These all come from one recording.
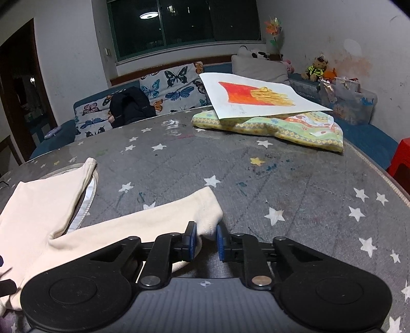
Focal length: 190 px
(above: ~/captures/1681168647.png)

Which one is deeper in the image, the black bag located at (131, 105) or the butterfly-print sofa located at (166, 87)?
The butterfly-print sofa, by depth.

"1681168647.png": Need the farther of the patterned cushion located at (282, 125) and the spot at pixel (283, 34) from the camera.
The more distant is the spot at pixel (283, 34).

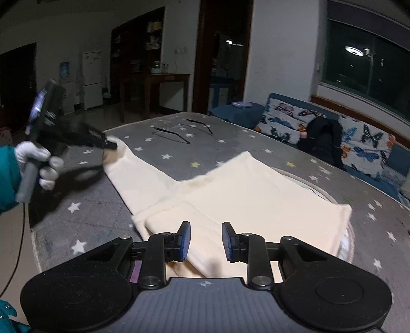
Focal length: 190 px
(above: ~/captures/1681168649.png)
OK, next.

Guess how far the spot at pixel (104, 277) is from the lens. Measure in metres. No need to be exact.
0.05 m from the camera.

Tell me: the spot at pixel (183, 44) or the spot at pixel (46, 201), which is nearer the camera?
The closer one is the spot at pixel (46, 201).

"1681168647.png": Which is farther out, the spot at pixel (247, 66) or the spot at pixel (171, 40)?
My answer is the spot at pixel (171, 40).

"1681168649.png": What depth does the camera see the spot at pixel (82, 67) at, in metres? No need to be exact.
Estimated at 3.15 m.

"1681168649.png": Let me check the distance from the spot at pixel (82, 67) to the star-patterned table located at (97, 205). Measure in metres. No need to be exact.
Roughly 4.75 m in a straight line.

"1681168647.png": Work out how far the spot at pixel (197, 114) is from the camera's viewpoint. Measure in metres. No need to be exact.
Roughly 0.39 m from the viewpoint.

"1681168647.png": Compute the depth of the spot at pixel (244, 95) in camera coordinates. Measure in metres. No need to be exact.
0.40 m.

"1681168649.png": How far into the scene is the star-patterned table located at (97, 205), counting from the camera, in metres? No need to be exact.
Maybe 0.28 m.

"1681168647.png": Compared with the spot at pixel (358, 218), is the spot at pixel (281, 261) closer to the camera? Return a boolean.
True

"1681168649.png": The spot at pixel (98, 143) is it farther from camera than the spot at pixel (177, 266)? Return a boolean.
True

